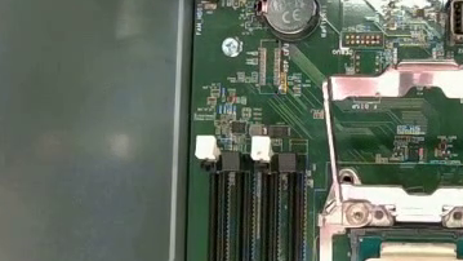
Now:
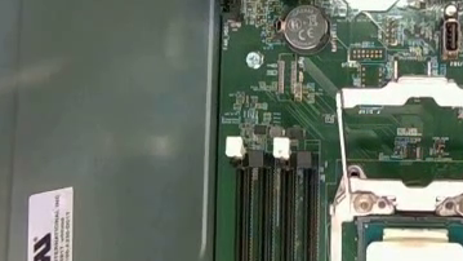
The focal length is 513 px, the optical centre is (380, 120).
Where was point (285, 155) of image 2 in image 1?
[265, 157]
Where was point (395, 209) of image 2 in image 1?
[394, 220]
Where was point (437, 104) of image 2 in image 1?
[445, 95]
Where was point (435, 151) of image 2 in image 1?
[441, 153]
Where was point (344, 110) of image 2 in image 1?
[334, 103]
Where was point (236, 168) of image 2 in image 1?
[209, 172]
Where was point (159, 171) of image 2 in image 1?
[108, 176]
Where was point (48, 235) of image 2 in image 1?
out of view
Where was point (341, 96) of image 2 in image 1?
[329, 85]
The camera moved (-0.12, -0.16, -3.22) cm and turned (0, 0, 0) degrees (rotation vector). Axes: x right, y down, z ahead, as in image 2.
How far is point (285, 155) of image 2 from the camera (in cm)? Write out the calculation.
Match in image 1: (265, 157)
Lens distortion: small
With the camera's turn undone = (265, 157) rotated by (0, 0, 0) degrees = (265, 157)
Parallax in x = 265 − 285 = -20 px
Pixels from centre = 265 − 380 = -115 px
Depth = (focal length × move right − pixels from centre × move ahead) ÷ parallax = (513 × (-0.12) − (-115) × (-3.22)) ÷ (-20) = (-61.56 − 370.3) ÷ (-20) = -431.86 ÷ (-20) = 21.6 cm
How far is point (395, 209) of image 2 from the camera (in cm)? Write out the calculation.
Match in image 1: (394, 220)
Lens distortion: small
With the camera's turn undone = (394, 220) rotated by (0, 0, 0) degrees = (394, 220)
Parallax in y = 220 − 209 = 11 px
Pixels from centre = 220 − 120 = 100 px
Depth = (focal length × move down − pixels from centre × move ahead) ÷ parallax = (513 × (-0.16) − 100 × (-3.22)) ÷ 11 = (-82.08 − (-322)) ÷ 11 = 239.92 ÷ 11 = 21.8 cm
